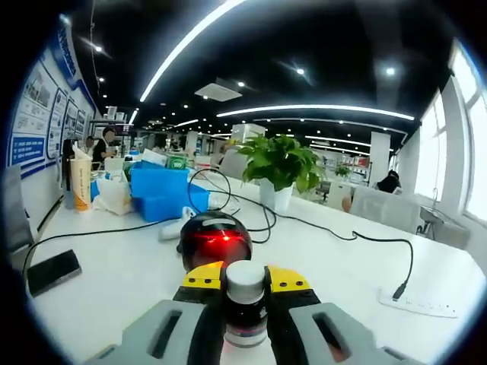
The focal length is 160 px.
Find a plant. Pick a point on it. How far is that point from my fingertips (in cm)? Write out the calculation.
Where the fingertips would meet: at (263, 252), depth: about 12.8 cm
Plant: at (278, 159), depth: about 55.9 cm
Ahead = object depth - fingertip depth = 55.9 - 12.8 = 43.1 cm
Right of the fingertips: about 8.7 cm
Down from the fingertips: about -15.3 cm
Total distance = sqrt(ahead^2 + right^2 + down^2) = sqrt(43.1^2 + 8.7^2 + (-15.3)^2) = 46.6 cm
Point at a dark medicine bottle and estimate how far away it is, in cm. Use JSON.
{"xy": [246, 313], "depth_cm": 9.4}
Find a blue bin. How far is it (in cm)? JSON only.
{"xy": [151, 180], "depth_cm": 35.4}
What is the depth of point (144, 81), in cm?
284.2
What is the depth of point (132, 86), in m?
2.950
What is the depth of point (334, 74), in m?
2.115
